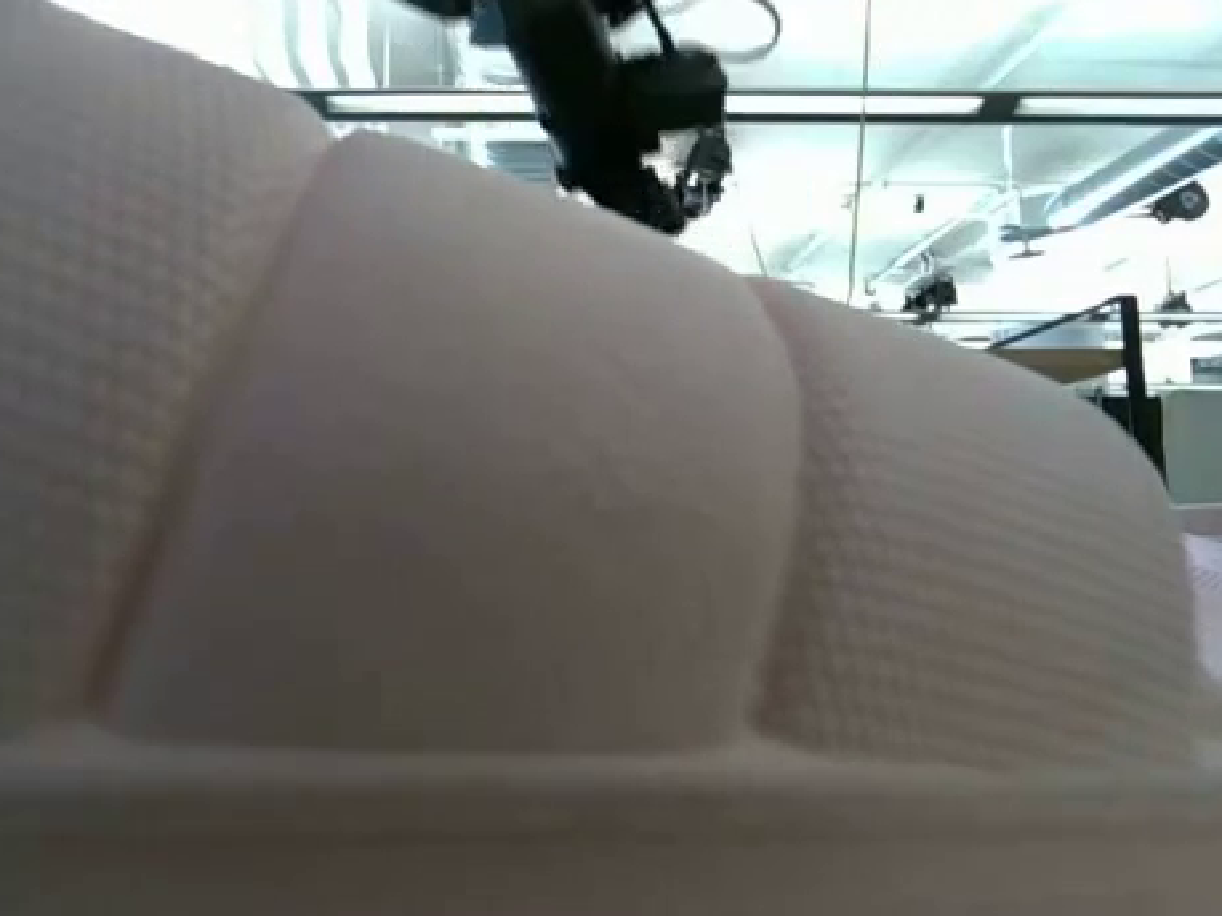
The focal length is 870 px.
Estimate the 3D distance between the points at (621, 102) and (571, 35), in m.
0.059
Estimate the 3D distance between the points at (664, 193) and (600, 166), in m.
0.062
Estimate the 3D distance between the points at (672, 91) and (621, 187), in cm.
6.5
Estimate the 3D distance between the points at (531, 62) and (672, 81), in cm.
9.1
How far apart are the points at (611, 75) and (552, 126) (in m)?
0.045
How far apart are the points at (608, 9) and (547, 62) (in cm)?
7.4
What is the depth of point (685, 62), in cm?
54.1
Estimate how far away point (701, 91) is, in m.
0.531
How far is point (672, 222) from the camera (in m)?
0.514
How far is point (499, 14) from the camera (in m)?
0.469
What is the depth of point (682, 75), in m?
0.531
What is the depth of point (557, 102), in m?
0.518
